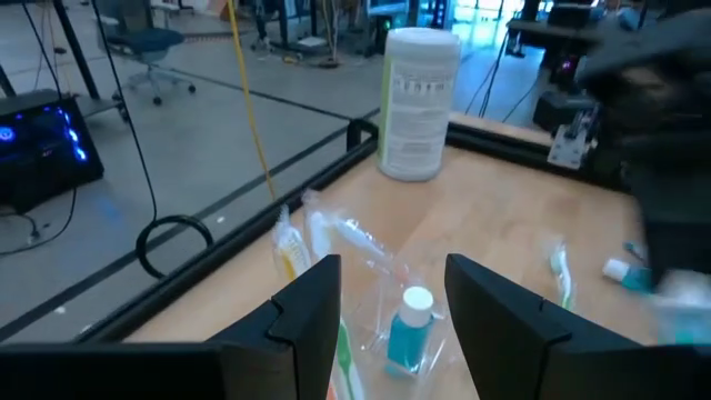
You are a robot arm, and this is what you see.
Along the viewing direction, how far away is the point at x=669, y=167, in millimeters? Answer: 177 mm.
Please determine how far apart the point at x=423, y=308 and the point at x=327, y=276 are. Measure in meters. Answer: 0.188 m.
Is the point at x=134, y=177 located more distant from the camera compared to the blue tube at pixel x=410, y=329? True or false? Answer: True.
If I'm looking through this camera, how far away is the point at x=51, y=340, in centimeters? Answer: 125.7 cm.
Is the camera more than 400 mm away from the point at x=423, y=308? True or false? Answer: False.
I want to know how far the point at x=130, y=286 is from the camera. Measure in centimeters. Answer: 147.2 cm.
